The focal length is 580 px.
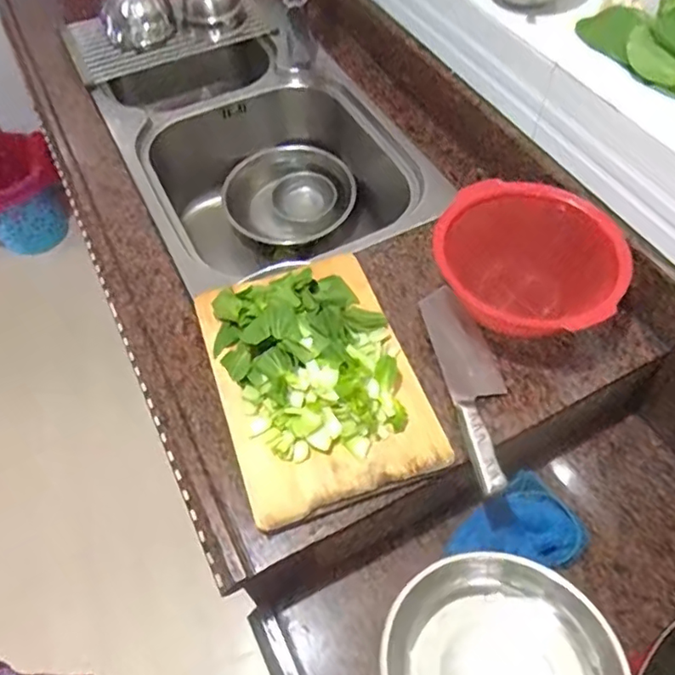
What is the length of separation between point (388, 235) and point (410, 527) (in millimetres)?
386

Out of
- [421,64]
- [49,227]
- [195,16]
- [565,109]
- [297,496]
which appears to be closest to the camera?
[297,496]

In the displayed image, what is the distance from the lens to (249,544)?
0.580m

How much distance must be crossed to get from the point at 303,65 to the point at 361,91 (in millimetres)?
107

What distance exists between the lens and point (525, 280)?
71.8cm

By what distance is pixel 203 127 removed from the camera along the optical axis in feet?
3.233

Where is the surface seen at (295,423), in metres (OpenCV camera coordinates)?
(-0.045, 0.092, 0.616)

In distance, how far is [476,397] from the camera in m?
0.660

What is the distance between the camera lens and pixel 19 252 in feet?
5.609

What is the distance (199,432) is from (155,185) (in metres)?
0.390

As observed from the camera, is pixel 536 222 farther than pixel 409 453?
Yes

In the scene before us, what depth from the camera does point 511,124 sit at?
2.536 feet

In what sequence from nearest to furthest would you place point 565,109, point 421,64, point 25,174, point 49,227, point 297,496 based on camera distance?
1. point 297,496
2. point 565,109
3. point 421,64
4. point 25,174
5. point 49,227

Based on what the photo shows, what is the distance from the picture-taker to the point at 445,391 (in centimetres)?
66.8

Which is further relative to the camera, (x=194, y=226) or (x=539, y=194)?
(x=194, y=226)

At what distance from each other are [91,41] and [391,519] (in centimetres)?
92.2

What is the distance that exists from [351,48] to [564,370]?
0.667 m

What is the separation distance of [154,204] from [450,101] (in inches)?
18.30

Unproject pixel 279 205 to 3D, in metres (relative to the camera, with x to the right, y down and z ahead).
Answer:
(-0.106, -0.241, 1.059)

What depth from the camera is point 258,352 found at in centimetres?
65.4

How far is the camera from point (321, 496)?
1.941ft

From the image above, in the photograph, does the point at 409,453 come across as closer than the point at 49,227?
Yes

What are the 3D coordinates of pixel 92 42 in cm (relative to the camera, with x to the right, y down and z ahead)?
(-41.7, -50.2, 98.9)
